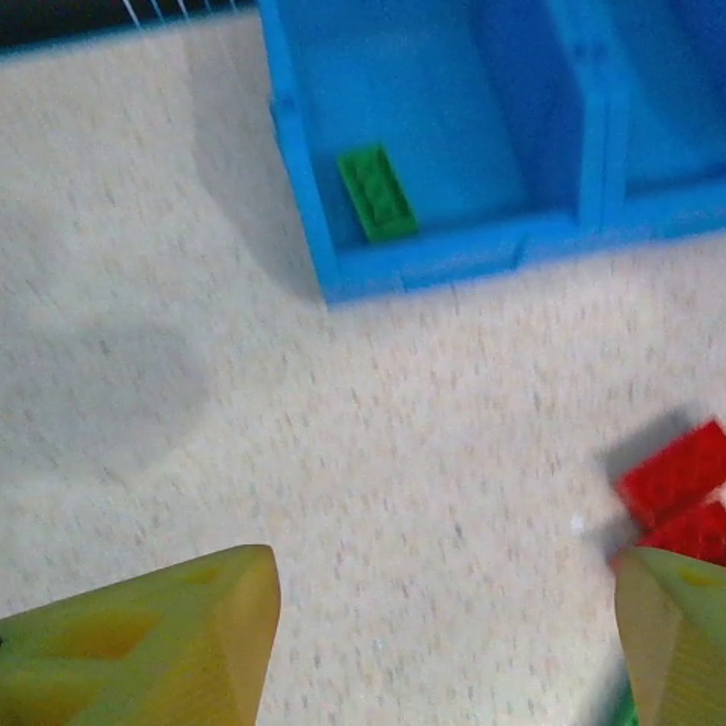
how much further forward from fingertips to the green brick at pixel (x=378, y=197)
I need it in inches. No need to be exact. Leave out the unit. 12
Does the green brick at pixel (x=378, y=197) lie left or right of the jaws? left
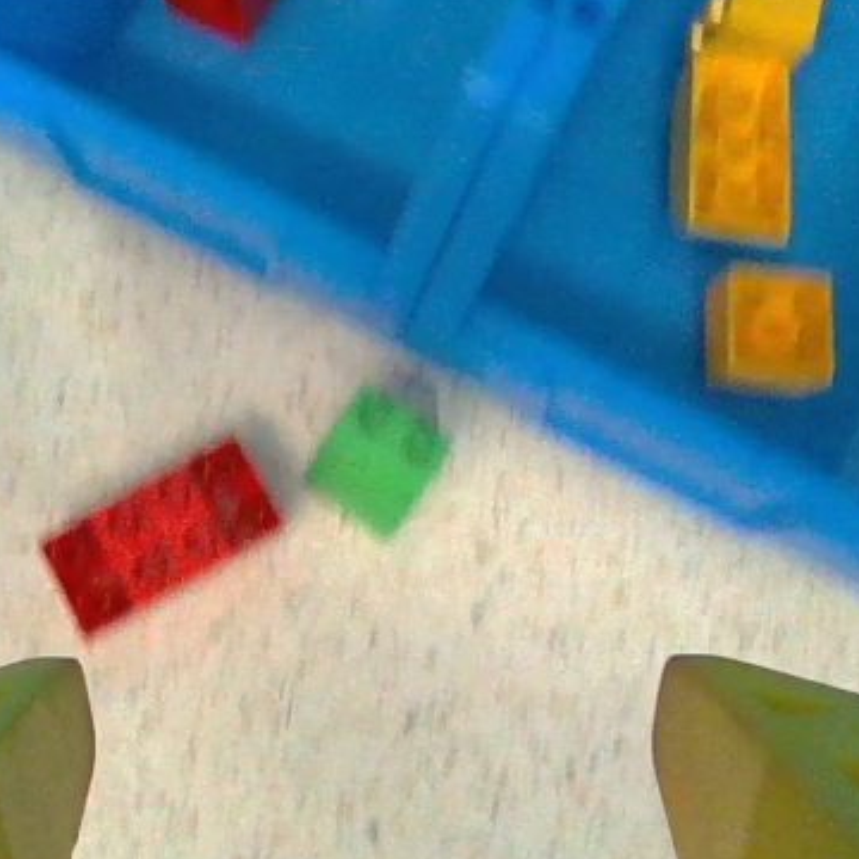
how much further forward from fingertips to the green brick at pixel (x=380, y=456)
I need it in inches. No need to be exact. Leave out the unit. 6
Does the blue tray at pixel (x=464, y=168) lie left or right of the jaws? right
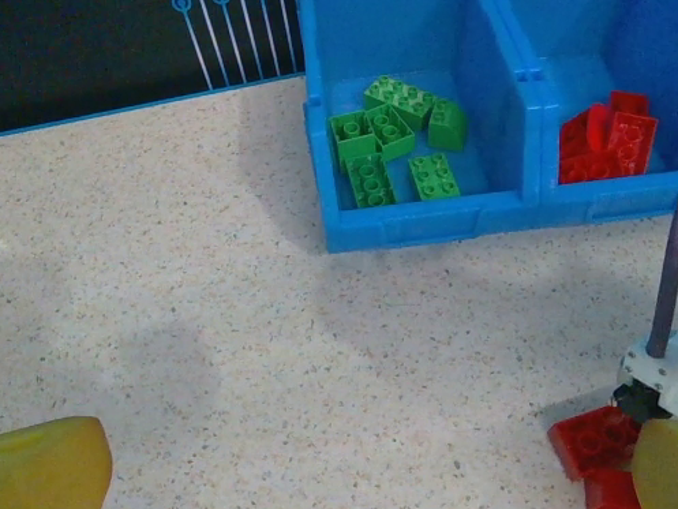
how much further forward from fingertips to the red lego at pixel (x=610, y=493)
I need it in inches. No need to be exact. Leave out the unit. 5
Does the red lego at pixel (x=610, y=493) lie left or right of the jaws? right
